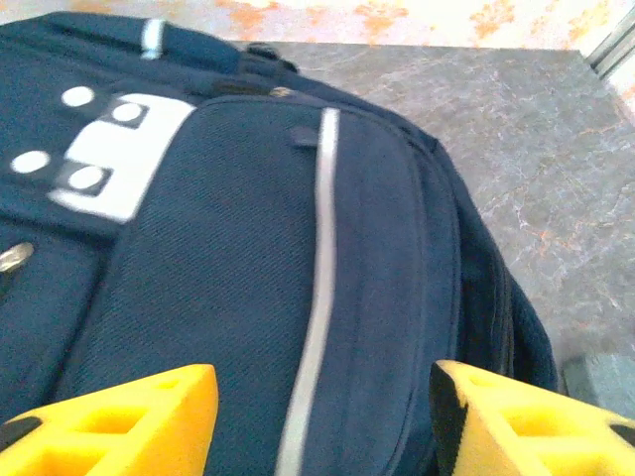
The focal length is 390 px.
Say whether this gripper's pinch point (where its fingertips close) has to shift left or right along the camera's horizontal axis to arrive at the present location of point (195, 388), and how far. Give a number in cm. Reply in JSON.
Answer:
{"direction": "left", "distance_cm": 2.7}

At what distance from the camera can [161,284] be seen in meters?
0.196

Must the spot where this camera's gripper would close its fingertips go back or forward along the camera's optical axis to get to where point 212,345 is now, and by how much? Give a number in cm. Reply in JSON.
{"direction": "forward", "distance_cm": 9.3}

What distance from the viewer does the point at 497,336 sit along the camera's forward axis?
8.92 inches

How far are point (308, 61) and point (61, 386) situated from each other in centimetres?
36.4

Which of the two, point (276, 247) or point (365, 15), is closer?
point (276, 247)

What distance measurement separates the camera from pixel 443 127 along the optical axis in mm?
405

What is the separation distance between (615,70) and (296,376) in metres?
0.620

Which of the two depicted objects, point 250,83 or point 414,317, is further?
point 250,83

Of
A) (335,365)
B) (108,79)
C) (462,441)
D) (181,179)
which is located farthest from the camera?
(108,79)

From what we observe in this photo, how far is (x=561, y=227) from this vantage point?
1.228 ft

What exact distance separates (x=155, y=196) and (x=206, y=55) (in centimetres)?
15.8

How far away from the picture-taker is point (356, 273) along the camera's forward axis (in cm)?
21.9

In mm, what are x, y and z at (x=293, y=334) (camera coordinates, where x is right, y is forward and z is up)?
(-10, 202, -50)

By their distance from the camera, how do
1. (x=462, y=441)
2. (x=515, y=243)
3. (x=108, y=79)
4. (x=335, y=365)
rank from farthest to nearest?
(x=515, y=243) > (x=108, y=79) > (x=335, y=365) > (x=462, y=441)

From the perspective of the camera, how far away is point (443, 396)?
83 millimetres

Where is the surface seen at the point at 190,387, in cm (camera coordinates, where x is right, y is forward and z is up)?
(-2.6, 8.4, -3.2)

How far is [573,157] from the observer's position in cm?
42.6

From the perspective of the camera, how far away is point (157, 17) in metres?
0.373

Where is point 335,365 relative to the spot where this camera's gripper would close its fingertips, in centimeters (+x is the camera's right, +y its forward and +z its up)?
(1.0, 9.9, -2.8)

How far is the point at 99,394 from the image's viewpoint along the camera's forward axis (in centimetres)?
7.5

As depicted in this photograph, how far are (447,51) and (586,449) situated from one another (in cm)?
50.2

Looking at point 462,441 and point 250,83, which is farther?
point 250,83

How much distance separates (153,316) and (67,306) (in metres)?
0.042

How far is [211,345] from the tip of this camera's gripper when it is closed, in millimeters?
106

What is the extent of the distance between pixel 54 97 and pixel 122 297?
173 millimetres

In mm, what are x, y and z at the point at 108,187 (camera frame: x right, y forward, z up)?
(-123, 233, 31)
